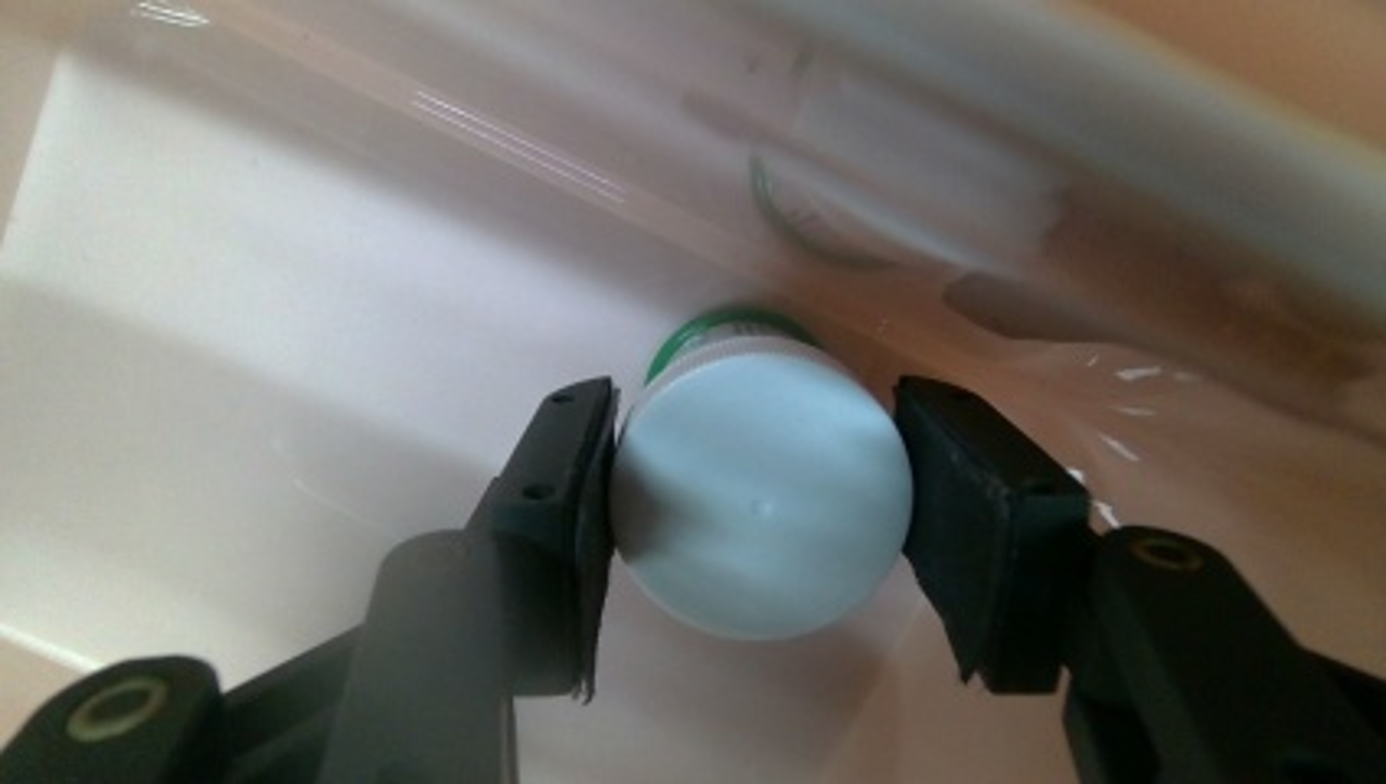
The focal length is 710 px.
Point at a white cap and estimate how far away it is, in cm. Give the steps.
Position in the image: (763, 498)
Opposite edges: (761, 338), (761, 638)
Apparent span = 638 − 338 = 300 px
Real span ≈ 3.8 cm
Distance from the camera = focal length × real span ÷ apparent span = 710 × 3.8 ÷ 300 = 9.0 cm
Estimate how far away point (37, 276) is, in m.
0.145
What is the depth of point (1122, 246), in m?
0.143
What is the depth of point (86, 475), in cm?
15.3
